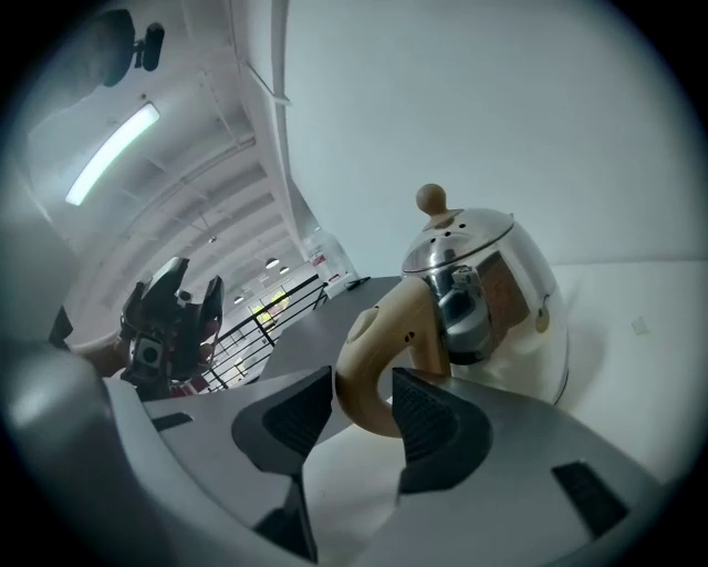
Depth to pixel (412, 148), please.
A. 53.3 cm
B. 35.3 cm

B

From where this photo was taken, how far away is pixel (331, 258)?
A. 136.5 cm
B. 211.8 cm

A

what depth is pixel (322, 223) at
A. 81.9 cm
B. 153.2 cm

B

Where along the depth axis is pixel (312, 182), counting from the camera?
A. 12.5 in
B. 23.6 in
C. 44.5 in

C

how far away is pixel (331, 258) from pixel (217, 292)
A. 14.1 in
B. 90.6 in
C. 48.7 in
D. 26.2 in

C

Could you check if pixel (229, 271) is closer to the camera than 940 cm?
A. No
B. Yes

B

